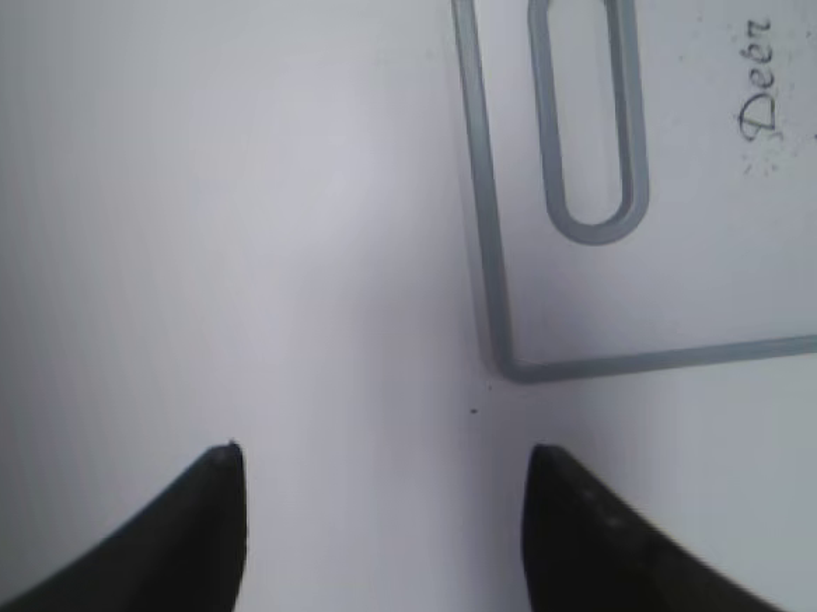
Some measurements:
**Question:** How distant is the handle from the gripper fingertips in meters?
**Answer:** 0.197 m

